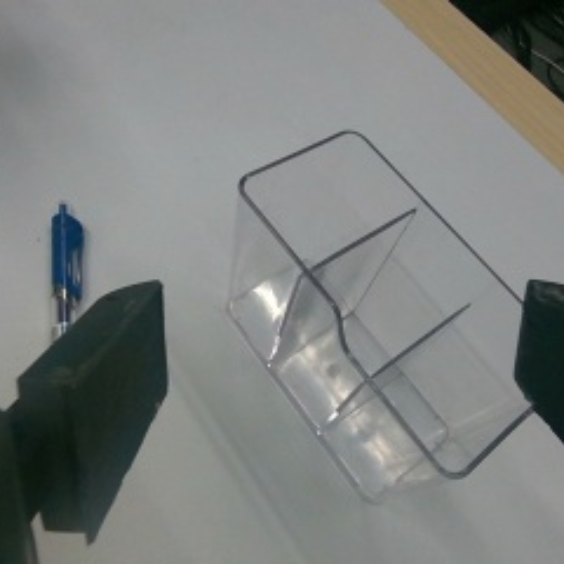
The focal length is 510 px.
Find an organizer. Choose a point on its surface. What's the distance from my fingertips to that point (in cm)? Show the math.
Where the fingertips would meet: pixel (335, 311), depth: about 11.2 cm
Organizer: pixel (374, 311), depth: about 27.6 cm
Forward = object depth - fingertip depth = 27.6 - 11.2 = 16.4 cm
Right of the fingertips: about 3.4 cm
Down from the fingertips: about 1.0 cm
Distance = sqrt(forward^2 + right^2 + down^2) = sqrt(16.4^2 + 3.4^2 + 1.0^2) = 16.8 cm
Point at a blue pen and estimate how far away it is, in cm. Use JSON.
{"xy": [66, 229], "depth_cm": 27.4}
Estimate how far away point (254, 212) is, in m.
0.18
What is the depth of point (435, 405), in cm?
26.7
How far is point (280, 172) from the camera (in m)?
0.21
